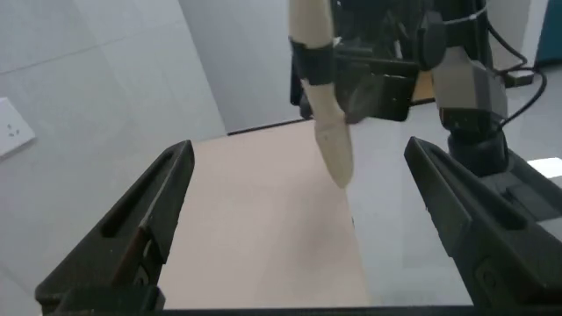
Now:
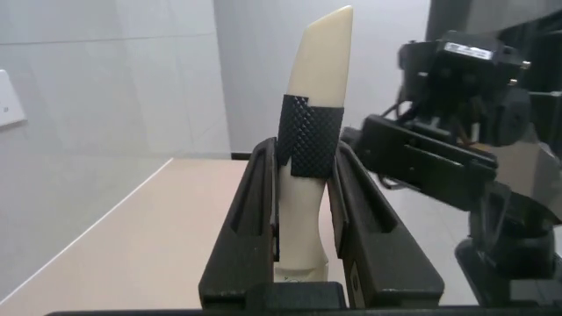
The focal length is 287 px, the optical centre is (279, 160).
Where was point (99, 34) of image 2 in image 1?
[77, 46]
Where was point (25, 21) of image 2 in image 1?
[11, 49]
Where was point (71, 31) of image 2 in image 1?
[51, 48]
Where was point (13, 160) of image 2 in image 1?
[36, 173]
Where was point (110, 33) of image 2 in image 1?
[86, 43]
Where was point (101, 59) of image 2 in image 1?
[84, 69]
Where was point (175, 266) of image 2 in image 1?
[195, 234]
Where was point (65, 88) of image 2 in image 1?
[60, 102]
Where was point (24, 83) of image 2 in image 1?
[25, 105]
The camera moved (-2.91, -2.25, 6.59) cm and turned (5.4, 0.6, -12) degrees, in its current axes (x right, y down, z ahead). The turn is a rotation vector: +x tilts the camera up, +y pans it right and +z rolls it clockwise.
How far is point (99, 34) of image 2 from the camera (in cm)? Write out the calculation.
Same point in image 1: (77, 46)
Lens distortion: small
Corrected for the turn = (77, 46) rotated by (-5.4, -0.6, 12) degrees = (105, 37)
Parallax in x = 105 − 99 = 6 px, too small to triangulate
Depth by eye ≈ 61.9 cm
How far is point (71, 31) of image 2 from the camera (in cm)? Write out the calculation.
Same point in image 1: (51, 48)
Lens distortion: small
Corrected for the turn = (51, 48) rotated by (-5.4, -0.6, 12) degrees = (80, 34)
Parallax in x = 80 − 71 = 9 px, too small to triangulate
Depth by eye ≈ 55.1 cm
